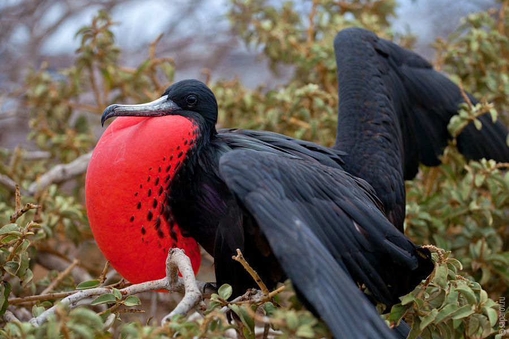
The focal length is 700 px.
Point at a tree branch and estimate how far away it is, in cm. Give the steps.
Location: (150, 286)
Edge pixels: (30, 321), (208, 284)
Span in pixels = √((208 − 30)² + (321 − 284)²) = 182 px
Actual span ≈ 25.5 cm
Distance = focal length × actual span / span in pixels = 700 × 25.5 / 182 = 98.1 cm
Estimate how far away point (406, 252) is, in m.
1.00
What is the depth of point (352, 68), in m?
1.38
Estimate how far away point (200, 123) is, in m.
1.15
